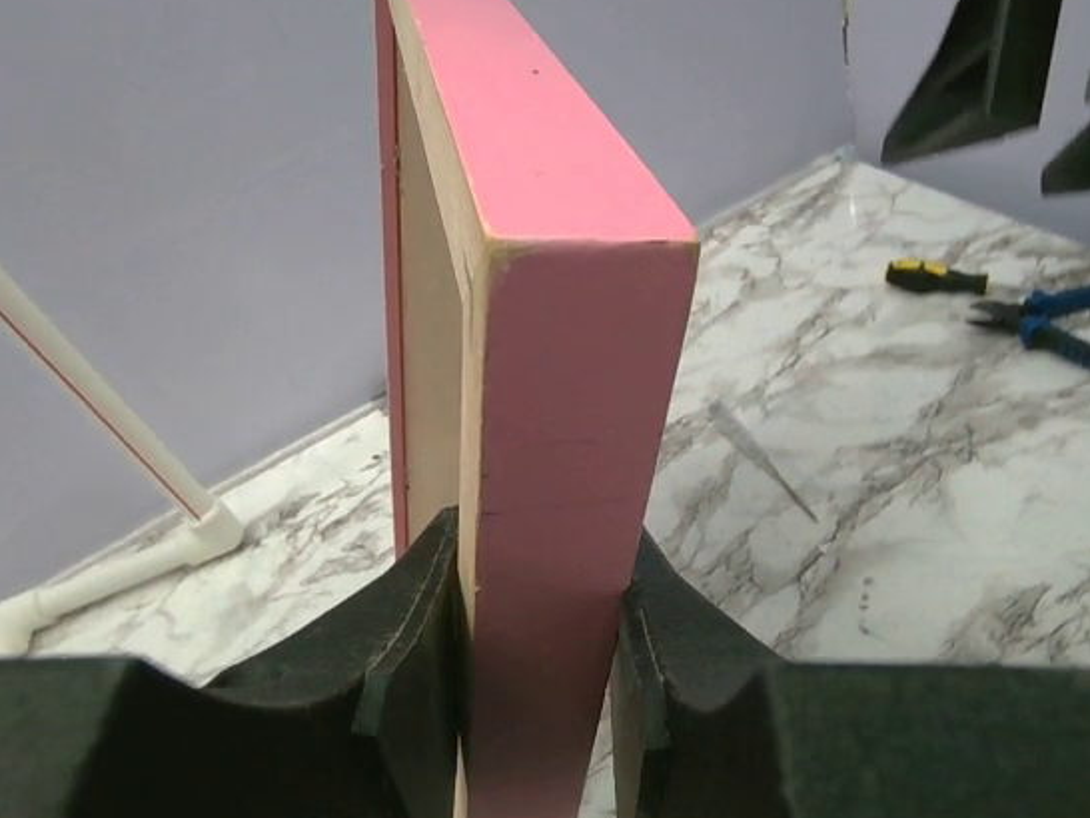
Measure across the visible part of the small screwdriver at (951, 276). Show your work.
Physical span ≈ 7.9 cm
Edge pixels: (887, 275), (986, 278)
Apparent span = √((986 - 887)² + (278 - 275)²) = 99 px
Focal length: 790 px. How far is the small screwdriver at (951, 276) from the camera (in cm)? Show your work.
Depth = focal length · physical span / apparent span = 790 · 7.9 / 99 = 63.0 cm
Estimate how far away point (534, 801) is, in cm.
12.6
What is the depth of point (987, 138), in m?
0.254
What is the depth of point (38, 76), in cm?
53.0
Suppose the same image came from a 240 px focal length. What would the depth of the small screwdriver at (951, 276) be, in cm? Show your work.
Depth = focal length · physical span / apparent span = 240 · 7.9 / 99 = 19.2 cm
